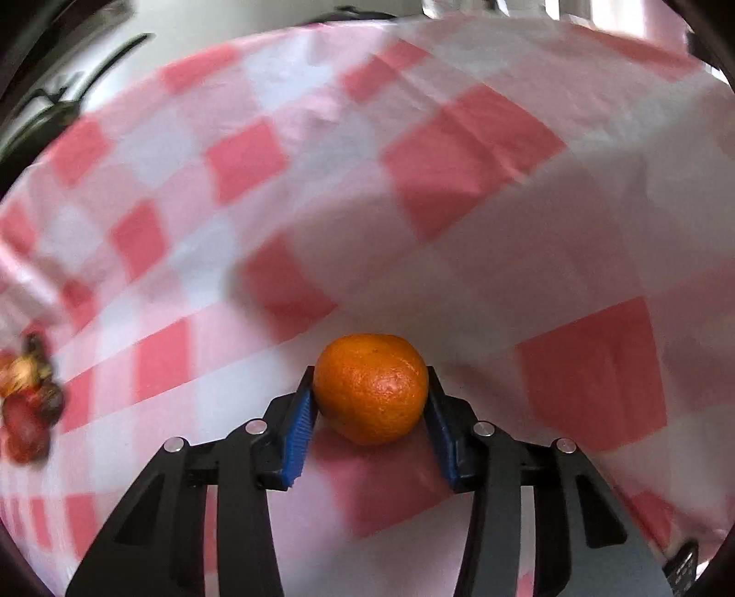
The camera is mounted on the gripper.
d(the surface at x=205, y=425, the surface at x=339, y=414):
83 mm
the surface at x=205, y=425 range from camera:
120 mm
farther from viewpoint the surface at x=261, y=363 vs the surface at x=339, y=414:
the surface at x=261, y=363
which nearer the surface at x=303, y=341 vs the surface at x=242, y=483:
the surface at x=242, y=483
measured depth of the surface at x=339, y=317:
143 mm
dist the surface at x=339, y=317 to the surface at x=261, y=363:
50 mm
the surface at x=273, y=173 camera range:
166 mm
